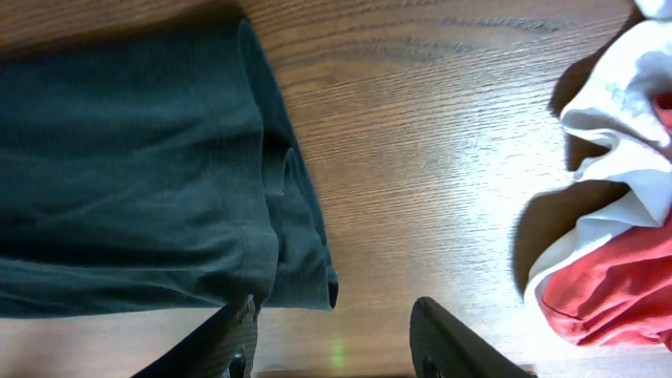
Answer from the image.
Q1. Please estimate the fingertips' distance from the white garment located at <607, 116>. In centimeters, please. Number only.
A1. 15.0

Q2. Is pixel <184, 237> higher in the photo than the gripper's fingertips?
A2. yes

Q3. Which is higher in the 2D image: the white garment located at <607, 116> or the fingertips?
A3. the white garment located at <607, 116>

